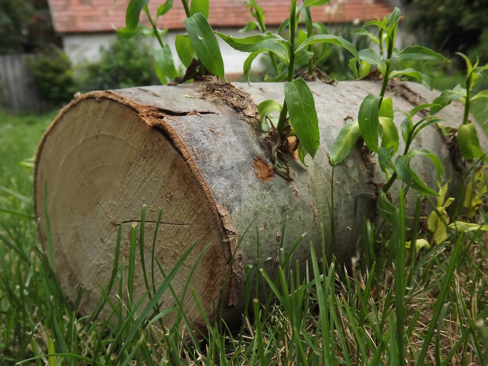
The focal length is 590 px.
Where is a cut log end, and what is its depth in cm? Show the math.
Location: (115, 195)
Edge pixels: (52, 125), (212, 306)
Apparent span = √((212 − 52)² + (306 − 125)²) = 242 px
True span ≈ 23.2 cm
Depth = focal length × true span ÷ apparent span = 590 × 23.2 ÷ 242 = 56.6 cm
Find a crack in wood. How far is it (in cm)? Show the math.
Location: (154, 222)
Edge pixels: (113, 224), (200, 224)
Apparent span = 200 − 113 = 87 px
True span ≈ 7.6 cm
Depth = focal length × true span ÷ apparent span = 590 × 7.6 ÷ 87 = 51.5 cm
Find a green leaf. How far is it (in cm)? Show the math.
Location: (303, 114)
Edge pixels: (294, 80), (313, 155)
Apparent span = √((313 − 294)² + (155 − 80)²) = 77 px
True span ≈ 6.5 cm
Depth = focal length × true span ÷ apparent span = 590 × 6.5 ÷ 77 = 49.8 cm
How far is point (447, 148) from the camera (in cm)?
66.4
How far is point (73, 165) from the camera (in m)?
0.620
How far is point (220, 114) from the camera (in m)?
0.540
